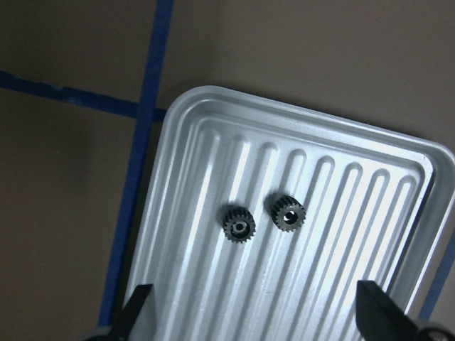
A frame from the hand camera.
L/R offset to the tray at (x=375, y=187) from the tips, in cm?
9.2 centimeters right
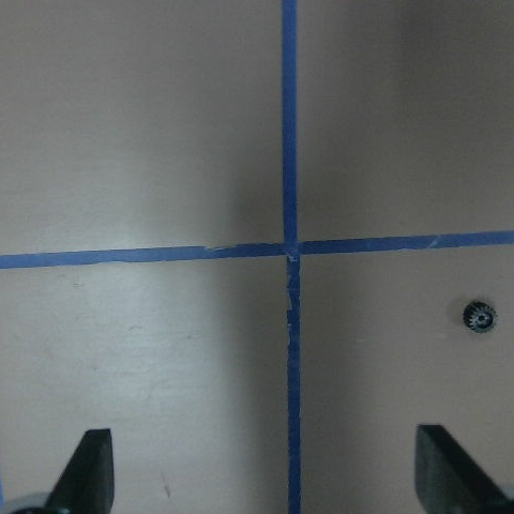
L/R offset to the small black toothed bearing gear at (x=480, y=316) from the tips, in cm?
17.8 centimeters right
